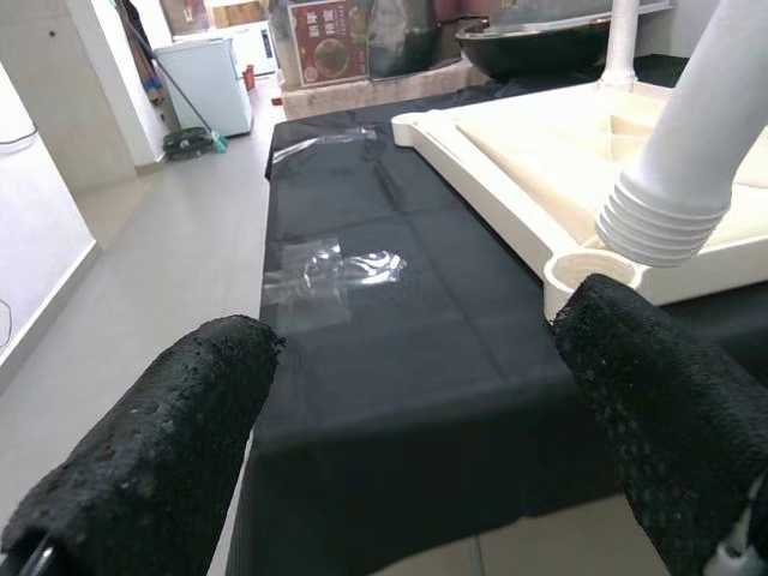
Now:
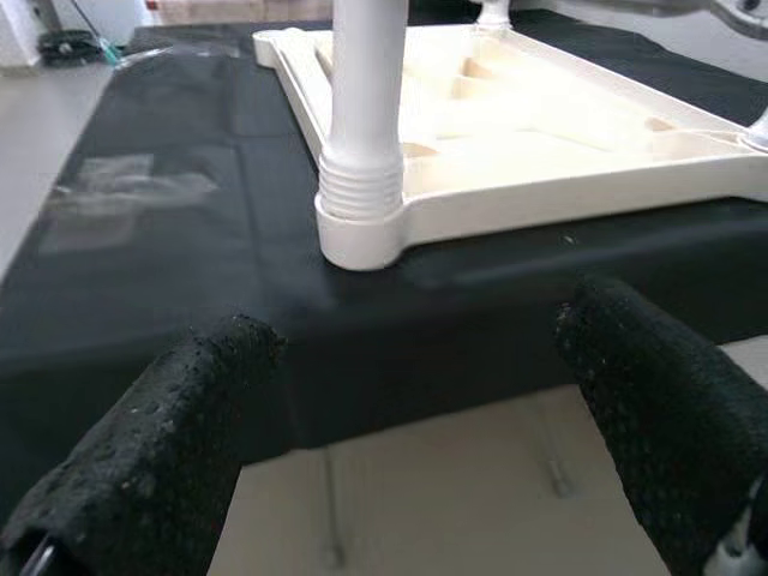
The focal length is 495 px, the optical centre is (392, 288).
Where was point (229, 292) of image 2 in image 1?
[460, 363]
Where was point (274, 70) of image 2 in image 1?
[414, 148]
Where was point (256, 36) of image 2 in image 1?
[394, 120]
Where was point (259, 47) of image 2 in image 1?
[398, 129]
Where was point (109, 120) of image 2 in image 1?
[286, 209]
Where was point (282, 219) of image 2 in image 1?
[480, 289]
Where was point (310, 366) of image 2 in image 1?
[552, 432]
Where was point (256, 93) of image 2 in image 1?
[405, 170]
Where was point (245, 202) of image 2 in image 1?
[438, 275]
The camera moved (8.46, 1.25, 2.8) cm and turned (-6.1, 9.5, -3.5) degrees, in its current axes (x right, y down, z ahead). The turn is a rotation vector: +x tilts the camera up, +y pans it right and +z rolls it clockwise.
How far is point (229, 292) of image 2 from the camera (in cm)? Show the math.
In image 1: (460, 363)
Lens distortion: small
With the camera's turn undone = (460, 363) rotated by (6.1, -9.5, 3.5) degrees = (374, 311)
Parallax in x = 374 - 229 = 145 px
Pixels from centre = 374 - 392 = -18 px
Depth = (focal length × move right - pixels from centre × move ahead) / parallax = (495 × 8.46 - (-18) × 2.8) / 145 = (4187.7 - (-50.4)) / 145 = 4238.1 / 145 = 29.2 cm
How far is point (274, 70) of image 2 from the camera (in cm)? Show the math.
In image 1: (414, 148)
Lens distortion: small
With the camera's turn undone = (414, 148) rotated by (6.1, -9.5, 3.5) degrees = (341, 87)
Parallax in x = 341 - 274 = 67 px
Pixels from centre = 341 - 392 = -51 px
Depth = (focal length × move right - pixels from centre × move ahead) / parallax = (495 × 8.46 - (-51) × 2.8) / 67 = (4187.7 - (-142.8)) / 67 = 4330.5 / 67 = 64.6 cm
